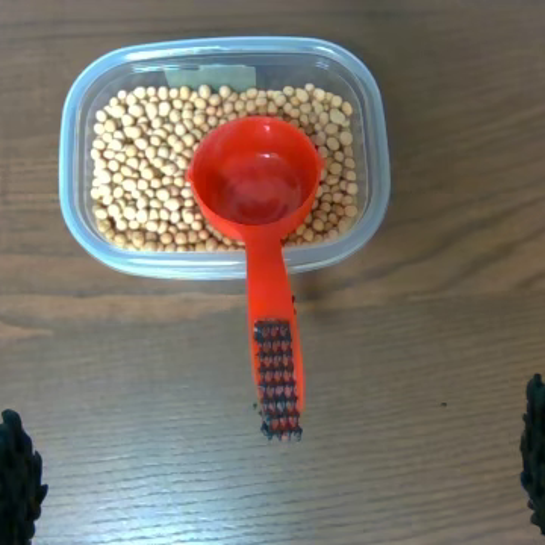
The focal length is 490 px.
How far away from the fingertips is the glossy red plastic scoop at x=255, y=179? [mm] 193 mm.
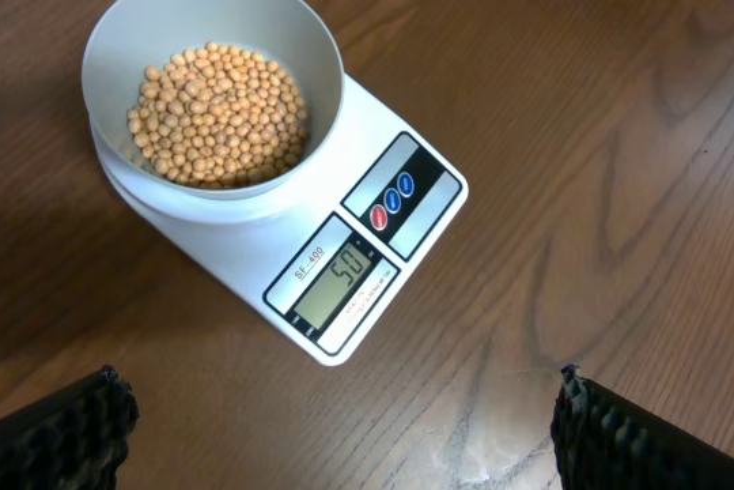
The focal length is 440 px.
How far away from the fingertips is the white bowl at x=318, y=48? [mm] 196 mm.
